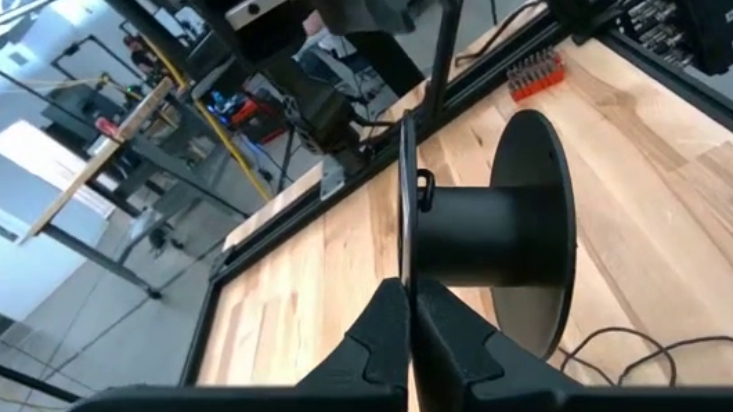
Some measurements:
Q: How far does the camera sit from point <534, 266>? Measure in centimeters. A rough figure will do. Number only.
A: 12
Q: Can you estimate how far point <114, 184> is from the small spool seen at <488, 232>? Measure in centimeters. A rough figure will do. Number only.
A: 395
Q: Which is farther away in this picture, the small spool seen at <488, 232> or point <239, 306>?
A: point <239, 306>
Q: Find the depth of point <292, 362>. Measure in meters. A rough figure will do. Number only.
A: 0.55
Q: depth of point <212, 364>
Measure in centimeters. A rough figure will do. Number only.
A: 67
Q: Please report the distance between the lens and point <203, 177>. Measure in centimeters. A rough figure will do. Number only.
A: 316
